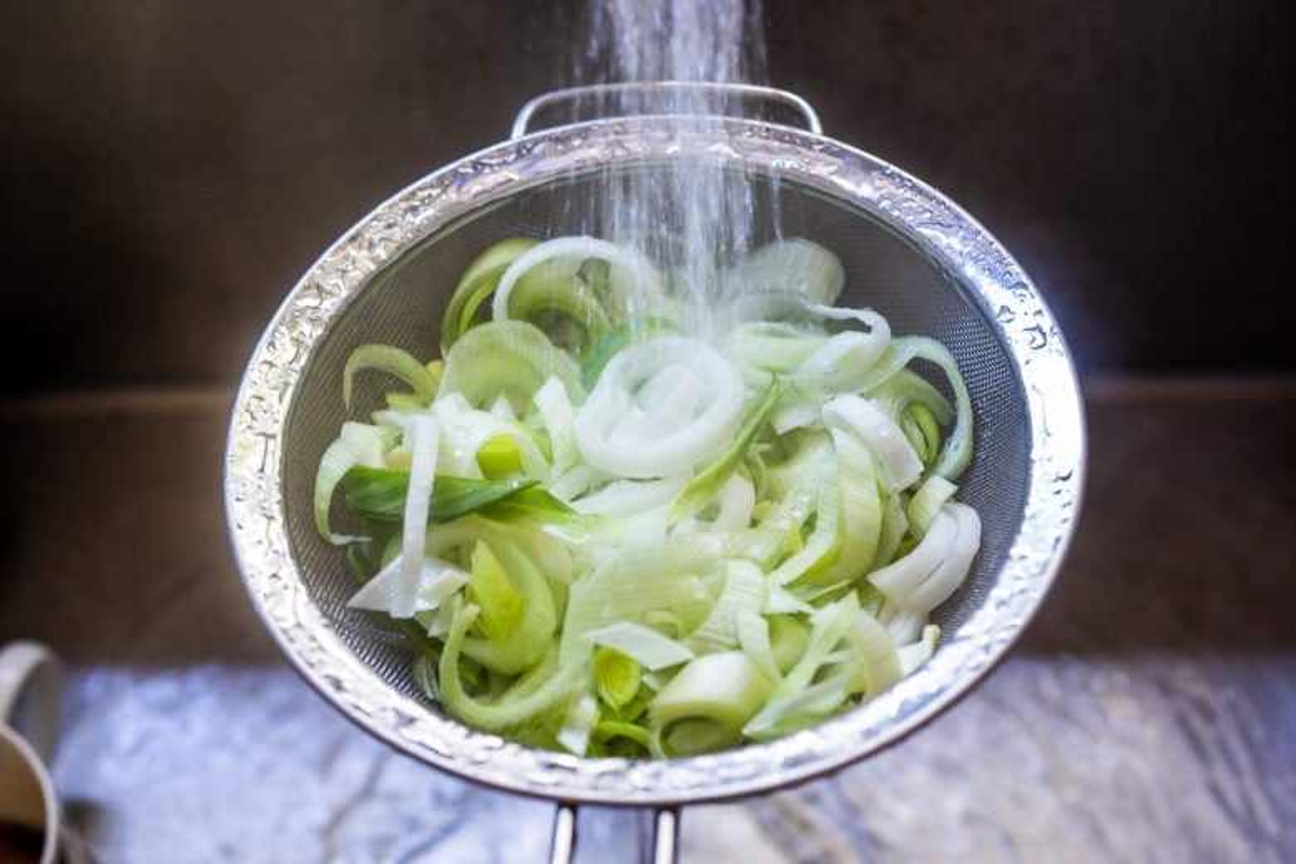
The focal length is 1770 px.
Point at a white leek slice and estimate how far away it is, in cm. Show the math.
Location: (419, 490)
Endpoints: (409, 582), (426, 414)
Span in the image = sqrt((426 - 409)^2 + (582 - 414)^2) = 169 px
Actual span ≈ 3.7 cm
Distance from the camera = focal length * actual span / span in the image = 1770 * 3.7 / 169 = 38.8 cm
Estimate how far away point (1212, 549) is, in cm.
58.9
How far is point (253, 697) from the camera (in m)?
0.561
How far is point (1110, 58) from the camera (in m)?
0.536
